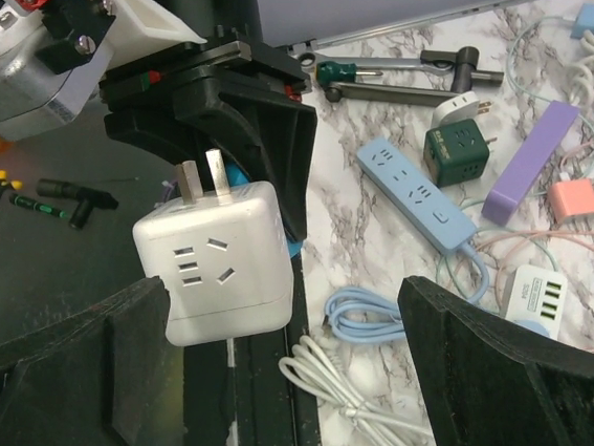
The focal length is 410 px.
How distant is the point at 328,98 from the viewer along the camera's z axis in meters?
0.592

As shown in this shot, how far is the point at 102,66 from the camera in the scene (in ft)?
0.465

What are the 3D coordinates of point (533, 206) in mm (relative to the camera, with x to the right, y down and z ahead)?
(279, -20, 478)

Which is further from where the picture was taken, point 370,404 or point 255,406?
point 255,406

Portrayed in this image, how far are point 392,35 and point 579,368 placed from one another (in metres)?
0.661

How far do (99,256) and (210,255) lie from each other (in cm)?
47.6

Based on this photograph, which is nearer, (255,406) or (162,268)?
(162,268)

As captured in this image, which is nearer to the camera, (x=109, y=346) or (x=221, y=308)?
(x=109, y=346)

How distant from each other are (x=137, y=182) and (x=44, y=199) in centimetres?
15.6

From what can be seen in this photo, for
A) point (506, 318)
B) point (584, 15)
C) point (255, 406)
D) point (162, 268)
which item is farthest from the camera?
point (584, 15)

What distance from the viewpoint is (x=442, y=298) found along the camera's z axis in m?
0.111

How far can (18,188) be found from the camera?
65.2 centimetres

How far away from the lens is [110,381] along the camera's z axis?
0.333 feet

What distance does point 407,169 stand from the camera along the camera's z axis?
0.499 m

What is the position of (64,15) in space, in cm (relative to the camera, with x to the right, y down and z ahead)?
(-6.9, -6.1, 12.2)

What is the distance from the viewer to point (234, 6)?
0.639ft

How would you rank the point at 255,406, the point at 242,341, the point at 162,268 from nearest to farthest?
the point at 162,268 < the point at 255,406 < the point at 242,341

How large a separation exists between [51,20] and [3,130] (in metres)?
0.045

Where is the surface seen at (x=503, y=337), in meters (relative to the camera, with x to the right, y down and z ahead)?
(0.043, 0.024, 0.084)

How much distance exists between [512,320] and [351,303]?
0.541ft

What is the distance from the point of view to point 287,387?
0.453 m

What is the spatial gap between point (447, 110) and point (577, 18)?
25.4cm

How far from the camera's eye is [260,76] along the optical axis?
0.660 ft
